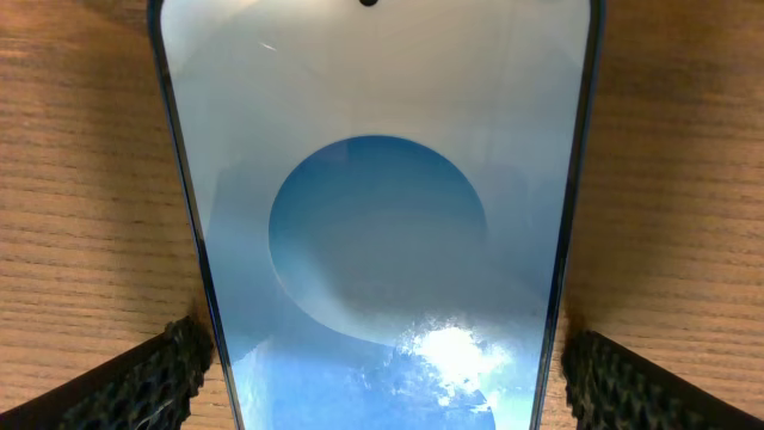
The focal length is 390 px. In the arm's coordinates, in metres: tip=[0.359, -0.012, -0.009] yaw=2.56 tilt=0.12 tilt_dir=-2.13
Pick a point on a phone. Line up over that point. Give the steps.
Phone: at (377, 118)
Going straight down, the gripper lands at: (381, 352)
Gap right in the picture ≈ 0.000 m
Gap up in the picture ≈ 0.057 m
Picture right, in the arm's axes = (cos(yaw), sin(yaw)) = (cos(2.56), sin(2.56)) = (-0.836, 0.549)
Picture up, in the arm's axes = (-sin(yaw), cos(yaw)) = (-0.549, -0.836)
Move = gap right * picture right + gap up * picture up = 0.000 * (-0.836, 0.549) + 0.057 * (-0.549, -0.836) = (-0.031, -0.048) m
Target = tip + move = (0.359, -0.012) + (-0.031, -0.048) = (0.328, -0.060) m
Length of the move = sqrt((-0.031)^2 + (-0.048)^2) = 0.057 m
Already lined up (within 0.02 m)? 0.057 >= 0.02, so no
